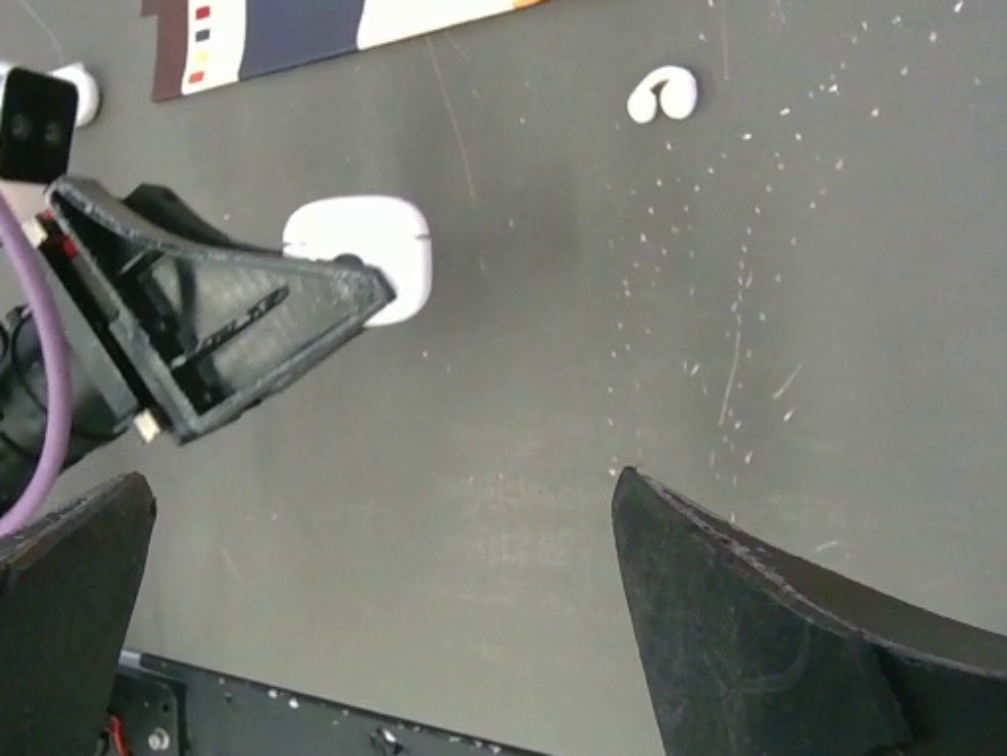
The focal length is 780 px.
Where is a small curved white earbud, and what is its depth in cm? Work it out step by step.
Position in the image: (675, 82)
Endpoints: (632, 94), (697, 94)
Size in pixels = 697 - 632 = 65 px
Physical size: about 2.7 cm
Depth = focal length * physical size / size in pixels = 780 * 2.7 / 65 = 32.4 cm
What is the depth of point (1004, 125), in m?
0.262
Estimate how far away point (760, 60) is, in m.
0.305
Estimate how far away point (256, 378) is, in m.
0.270
